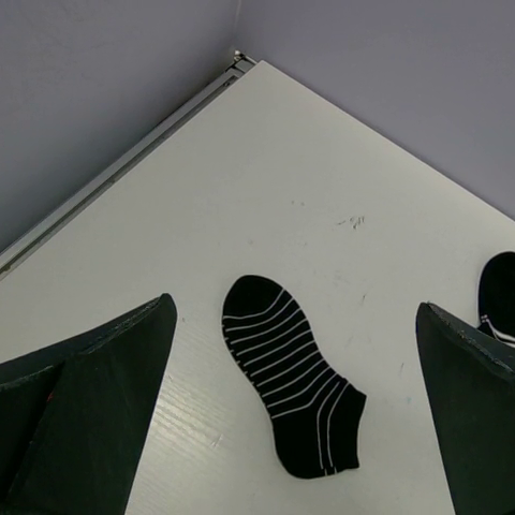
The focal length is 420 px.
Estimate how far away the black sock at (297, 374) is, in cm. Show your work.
Real span ≈ 20.5 cm
Edge pixels: (252, 276), (341, 469)
Apparent span = √((341 − 252)² + (469 − 276)²) = 213 px
Distance from the camera = focal length × real span / apparent span = 420 × 20.5 / 213 = 40.4 cm
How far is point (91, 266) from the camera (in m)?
0.403
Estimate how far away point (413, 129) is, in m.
0.602
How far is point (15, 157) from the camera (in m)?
0.379
